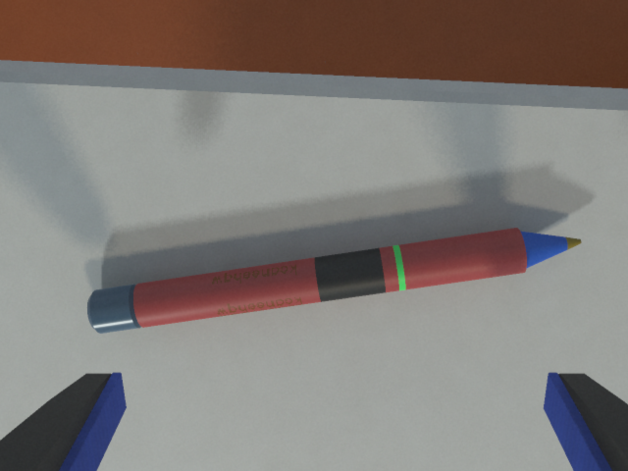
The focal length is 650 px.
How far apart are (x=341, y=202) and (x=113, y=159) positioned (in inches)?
1.92

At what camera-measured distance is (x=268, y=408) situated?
156 millimetres

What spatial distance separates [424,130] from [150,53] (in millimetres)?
969

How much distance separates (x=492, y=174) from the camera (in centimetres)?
13.7

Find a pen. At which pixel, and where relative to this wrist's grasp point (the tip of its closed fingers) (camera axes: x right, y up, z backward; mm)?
(322,279), offset (-2, 20, -13)

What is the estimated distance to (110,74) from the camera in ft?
0.45

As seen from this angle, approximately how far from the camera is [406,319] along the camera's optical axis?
0.15 m

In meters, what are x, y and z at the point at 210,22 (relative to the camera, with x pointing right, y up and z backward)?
(-0.159, 0.329, -1.009)

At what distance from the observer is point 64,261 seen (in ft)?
0.47

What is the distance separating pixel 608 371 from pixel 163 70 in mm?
125

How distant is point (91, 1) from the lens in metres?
1.00

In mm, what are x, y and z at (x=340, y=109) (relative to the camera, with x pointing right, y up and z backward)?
(5, 26, -133)

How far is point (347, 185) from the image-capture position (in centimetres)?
13.8

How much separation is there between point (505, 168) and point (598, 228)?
25 mm

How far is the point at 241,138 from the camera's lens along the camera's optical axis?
0.14 meters
